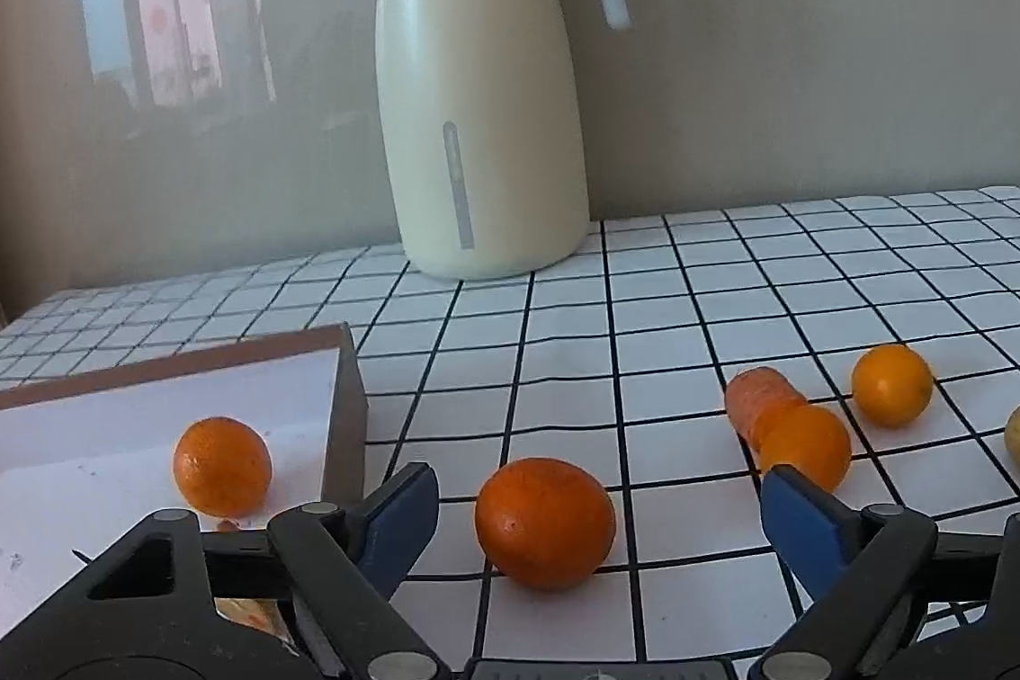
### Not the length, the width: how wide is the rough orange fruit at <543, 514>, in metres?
0.043 metres.

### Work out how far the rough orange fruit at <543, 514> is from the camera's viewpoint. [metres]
0.187 metres.

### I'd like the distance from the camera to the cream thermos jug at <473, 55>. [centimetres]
37.7 centimetres.

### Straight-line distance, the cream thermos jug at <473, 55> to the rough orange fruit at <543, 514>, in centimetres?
29.1 centimetres.

